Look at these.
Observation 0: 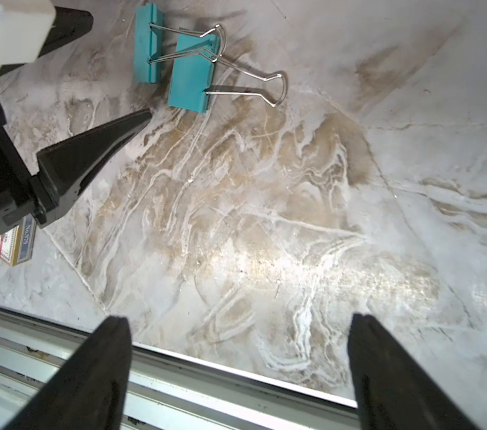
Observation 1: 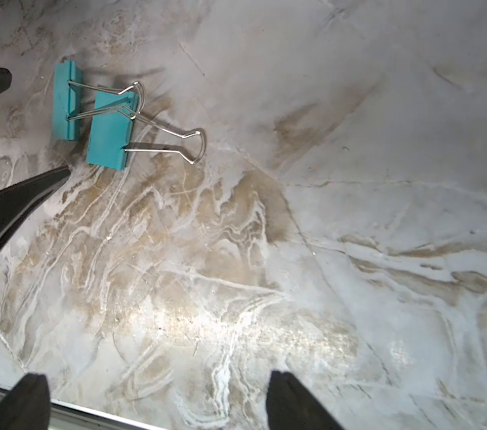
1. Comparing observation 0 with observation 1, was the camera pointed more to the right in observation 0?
no
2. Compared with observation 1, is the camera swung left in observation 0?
yes
